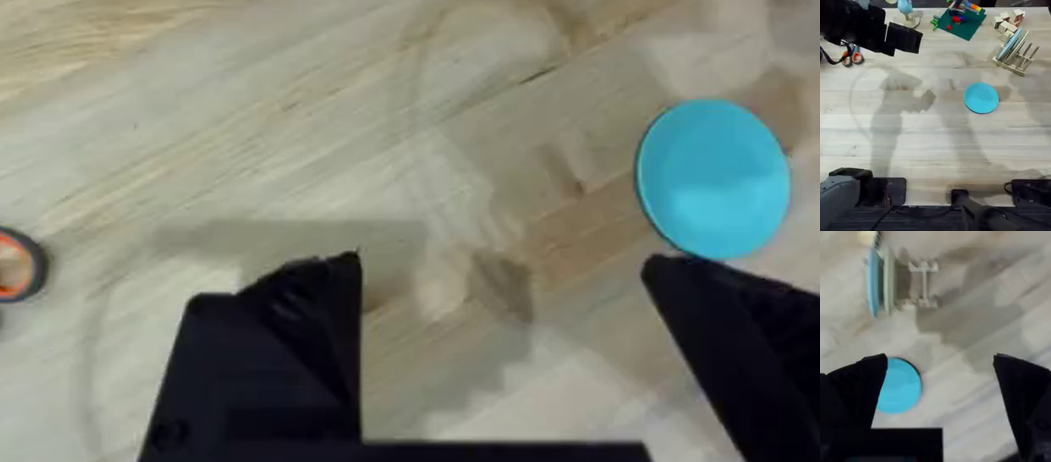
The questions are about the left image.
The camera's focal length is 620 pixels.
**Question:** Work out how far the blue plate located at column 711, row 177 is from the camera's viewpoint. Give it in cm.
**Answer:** Approx. 46.2 cm.

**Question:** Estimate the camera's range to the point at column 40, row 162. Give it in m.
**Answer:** Approx. 0.380 m.

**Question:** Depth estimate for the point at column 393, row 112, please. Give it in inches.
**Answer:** Approx. 16.9 in.

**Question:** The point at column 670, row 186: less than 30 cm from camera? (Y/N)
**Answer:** N.

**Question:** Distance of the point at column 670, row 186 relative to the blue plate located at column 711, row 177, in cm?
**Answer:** Approx. 3.3 cm.

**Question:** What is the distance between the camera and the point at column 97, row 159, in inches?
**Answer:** Approx. 15.2 in.

